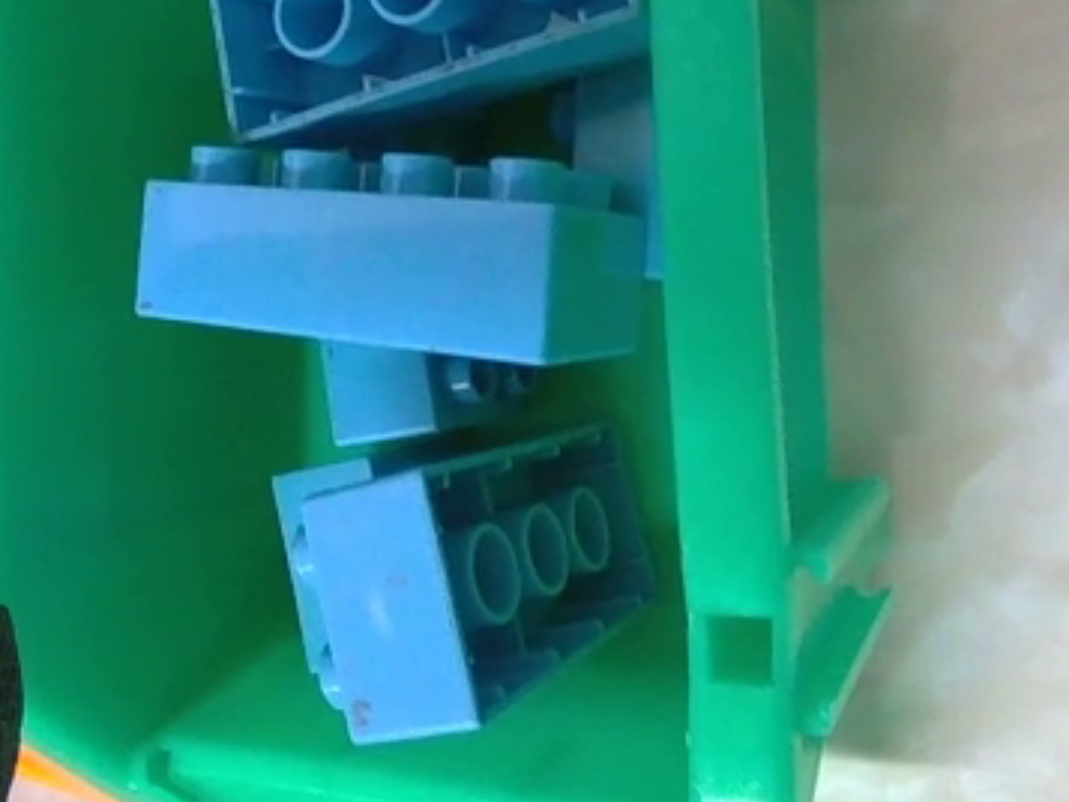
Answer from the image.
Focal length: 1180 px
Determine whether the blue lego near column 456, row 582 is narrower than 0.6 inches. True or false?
false
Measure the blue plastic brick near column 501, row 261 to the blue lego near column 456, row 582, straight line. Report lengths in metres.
0.043
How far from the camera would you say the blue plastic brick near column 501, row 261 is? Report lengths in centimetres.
14.0
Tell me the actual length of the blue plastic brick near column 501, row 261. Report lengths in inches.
2.7
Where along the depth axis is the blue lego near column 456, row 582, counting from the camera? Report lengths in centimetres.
15.1
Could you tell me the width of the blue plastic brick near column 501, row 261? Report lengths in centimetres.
2.4
